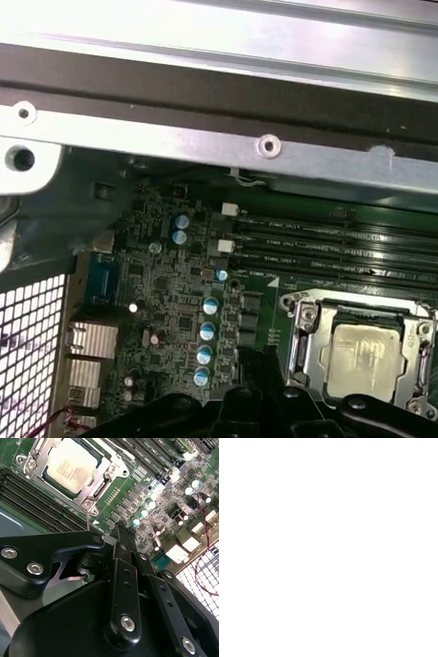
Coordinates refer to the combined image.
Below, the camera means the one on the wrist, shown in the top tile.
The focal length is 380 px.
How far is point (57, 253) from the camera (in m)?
0.140
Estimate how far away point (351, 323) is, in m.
0.218
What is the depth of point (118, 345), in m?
0.202
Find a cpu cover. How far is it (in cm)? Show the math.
Location: (424, 361)
Opposite edges: (290, 342), (430, 361)
Span in pixels = √((430 - 290)² + (361 - 342)²) = 141 px
Actual span ≈ 8.3 cm
Depth = focal length · actual span / span in pixels = 380 · 8.3 / 141 = 22.4 cm
